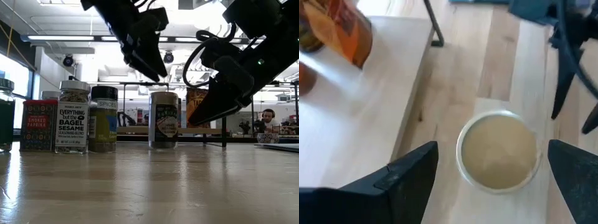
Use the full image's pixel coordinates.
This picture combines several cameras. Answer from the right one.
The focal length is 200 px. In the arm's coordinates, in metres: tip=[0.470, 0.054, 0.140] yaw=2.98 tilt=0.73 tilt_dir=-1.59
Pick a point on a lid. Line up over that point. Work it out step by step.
Lid: at (499, 156)
Where the gripper would land: (493, 159)
Offset right in the picture ≈ 0.004 m
Offset up in the picture ≈ 0.002 m
Picture right, in the arm's axes = (cos(yaw), sin(yaw)) = (cos(2.98), sin(2.98)) = (-0.987, 0.161)
Picture up, in the arm's axes = (-sin(yaw), cos(yaw)) = (-0.161, -0.987)
Move = offset right · picture right + offset up · picture up = 0.004 · (-0.987, 0.161) + 0.002 · (-0.161, -0.987) = (-0.004, -0.001) m
Goal = tip + move = (0.470, 0.054) + (-0.004, -0.001) = (0.466, 0.053) m
Length of the move = √((-0.004)² + (-0.001)²) = 0.004 m
Lined up before the move (within 0.02 m)? 0.004 < 0.02, so yes
